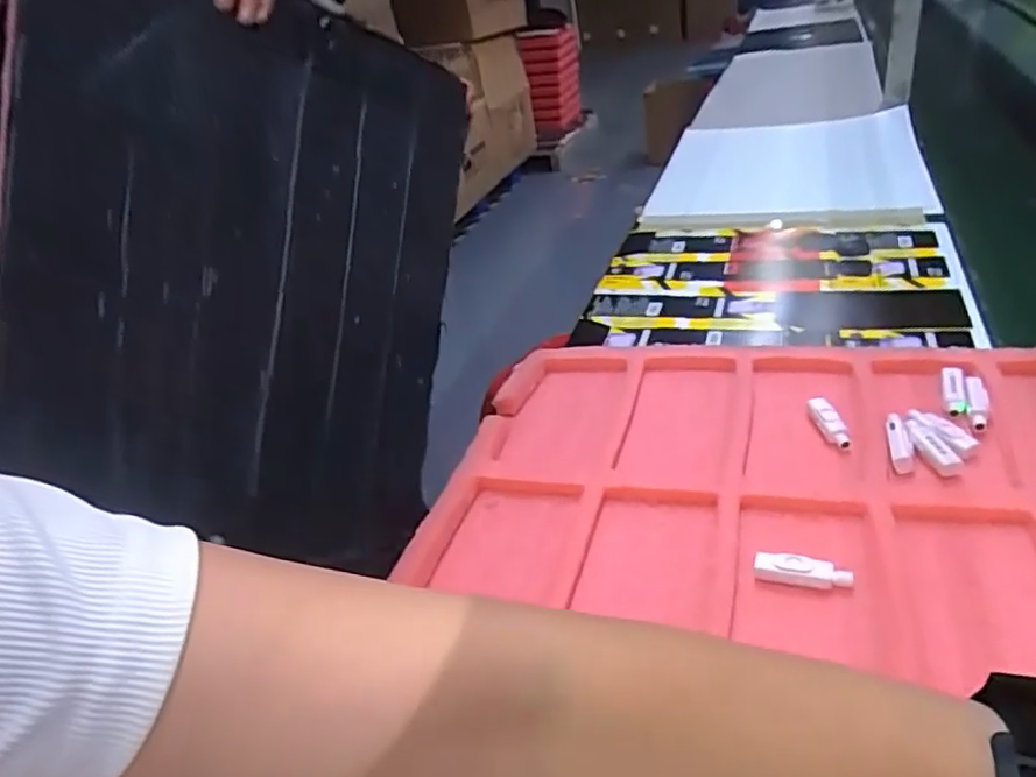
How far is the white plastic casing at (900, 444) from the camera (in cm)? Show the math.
Edges: (893, 413), (906, 475)
Real size ~ 4.5 cm
Apparent size = sqrt((906 - 893)**2 + (475 - 413)**2) = 63 px
Focal length ~ 710 px
Depth = focal length * real size / apparent size = 710 * 4.5 / 63 = 50.7 cm
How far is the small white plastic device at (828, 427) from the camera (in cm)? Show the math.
Edges: (812, 397), (846, 450)
Real size ~ 4.8 cm
Apparent size = sqrt((846 - 812)**2 + (450 - 397)**2) = 63 px
Depth = focal length * real size / apparent size = 710 * 4.8 / 63 = 54.1 cm
